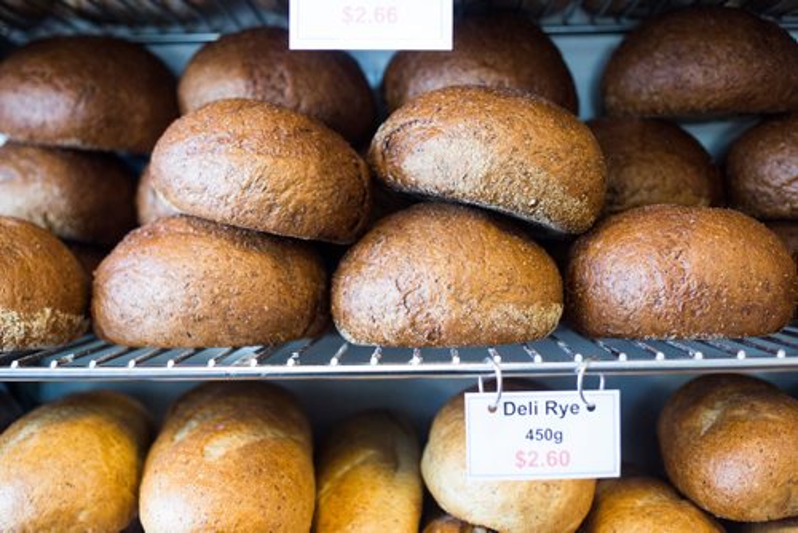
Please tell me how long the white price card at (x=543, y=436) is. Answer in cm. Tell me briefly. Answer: Roughly 9.6 centimeters.
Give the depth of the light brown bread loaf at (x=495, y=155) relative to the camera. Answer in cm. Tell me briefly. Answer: About 65.9 centimeters from the camera.
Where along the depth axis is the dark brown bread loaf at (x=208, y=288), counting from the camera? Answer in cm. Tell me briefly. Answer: It's about 67.1 centimeters away.
